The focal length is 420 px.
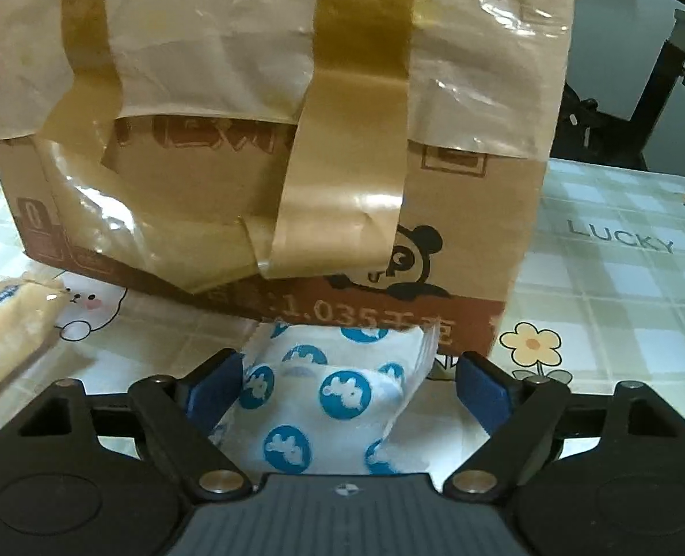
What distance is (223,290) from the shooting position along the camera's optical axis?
7.45 inches

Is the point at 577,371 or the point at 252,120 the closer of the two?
the point at 252,120

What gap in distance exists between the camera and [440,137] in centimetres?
12.2

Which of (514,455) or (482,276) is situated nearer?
(514,455)

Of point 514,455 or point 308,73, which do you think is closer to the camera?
point 514,455

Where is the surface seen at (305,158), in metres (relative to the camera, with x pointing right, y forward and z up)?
(-0.009, 0.101, 0.029)

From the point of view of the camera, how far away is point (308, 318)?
0.184 metres

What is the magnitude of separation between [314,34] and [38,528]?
5.16 inches

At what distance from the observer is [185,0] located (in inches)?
4.35

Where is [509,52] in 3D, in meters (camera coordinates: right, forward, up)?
(0.047, 0.101, 0.062)

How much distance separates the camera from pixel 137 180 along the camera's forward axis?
0.528 ft

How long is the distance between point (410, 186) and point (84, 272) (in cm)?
19.3

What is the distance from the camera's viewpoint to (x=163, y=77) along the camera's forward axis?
129 millimetres

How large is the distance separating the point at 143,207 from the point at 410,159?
8.2cm

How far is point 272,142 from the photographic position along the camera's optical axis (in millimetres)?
136

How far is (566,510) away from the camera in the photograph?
4.7 cm

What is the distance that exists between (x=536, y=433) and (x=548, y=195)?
288mm

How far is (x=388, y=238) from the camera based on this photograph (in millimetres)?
102

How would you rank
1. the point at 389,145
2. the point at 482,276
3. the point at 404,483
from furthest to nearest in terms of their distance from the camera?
1. the point at 482,276
2. the point at 389,145
3. the point at 404,483

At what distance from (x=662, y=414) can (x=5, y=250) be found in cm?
36.9

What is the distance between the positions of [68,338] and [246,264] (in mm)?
143

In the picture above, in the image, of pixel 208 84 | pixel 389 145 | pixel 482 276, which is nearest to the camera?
pixel 389 145

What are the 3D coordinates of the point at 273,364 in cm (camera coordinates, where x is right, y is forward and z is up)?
(-2.4, 14.3, -3.0)
